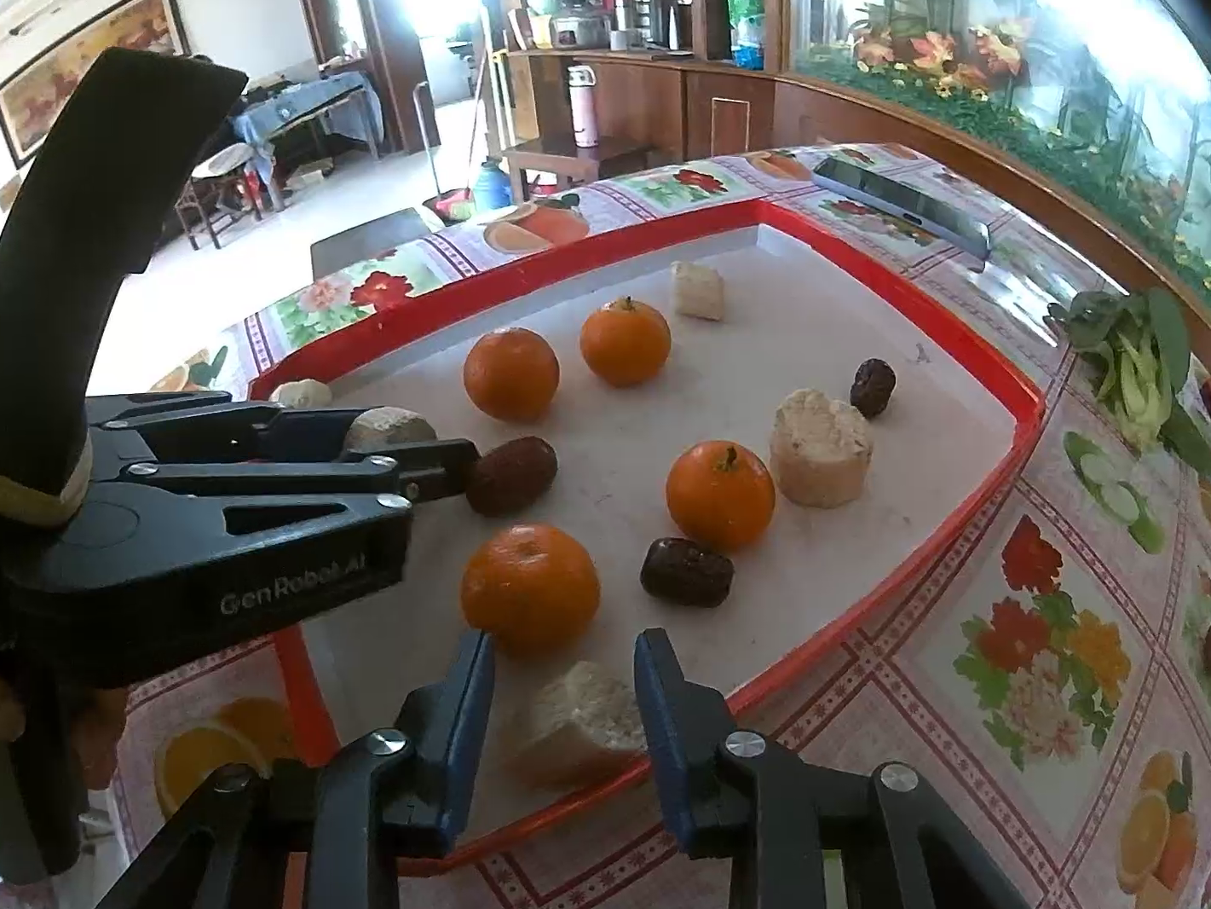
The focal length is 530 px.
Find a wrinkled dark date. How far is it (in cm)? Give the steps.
Location: (687, 573)
Edge pixels: (645, 558), (730, 589)
Size in pixels = √((730 − 645)² + (589 − 558)²) = 90 px
Real size ≈ 2.6 cm
Distance = focal length × real size ÷ size in pixels = 530 × 2.6 ÷ 90 = 15.3 cm
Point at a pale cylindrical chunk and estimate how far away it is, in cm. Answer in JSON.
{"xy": [824, 438], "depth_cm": 14.8}
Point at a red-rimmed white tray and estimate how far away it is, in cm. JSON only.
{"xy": [815, 308], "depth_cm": 23.0}
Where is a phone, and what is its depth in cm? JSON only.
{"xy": [900, 199], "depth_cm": 30.6}
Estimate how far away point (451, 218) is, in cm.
193.3
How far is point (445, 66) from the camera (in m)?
3.007
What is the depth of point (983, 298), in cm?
24.0
